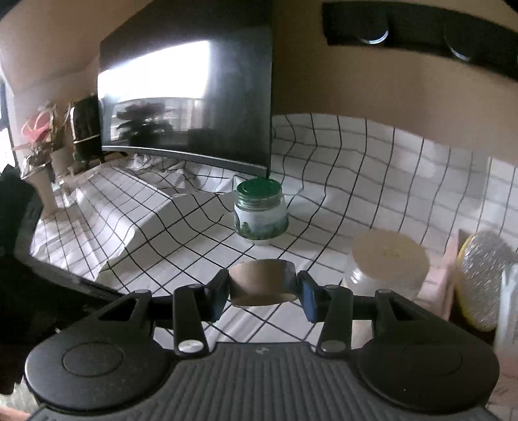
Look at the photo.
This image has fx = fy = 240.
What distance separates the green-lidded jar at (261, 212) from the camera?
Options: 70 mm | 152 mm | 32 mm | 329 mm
329 mm
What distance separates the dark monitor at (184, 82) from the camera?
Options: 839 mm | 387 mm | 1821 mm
387 mm
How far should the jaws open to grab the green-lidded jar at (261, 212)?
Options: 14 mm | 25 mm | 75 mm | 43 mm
75 mm
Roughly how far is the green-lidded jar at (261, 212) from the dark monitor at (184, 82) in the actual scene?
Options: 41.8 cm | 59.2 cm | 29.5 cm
29.5 cm
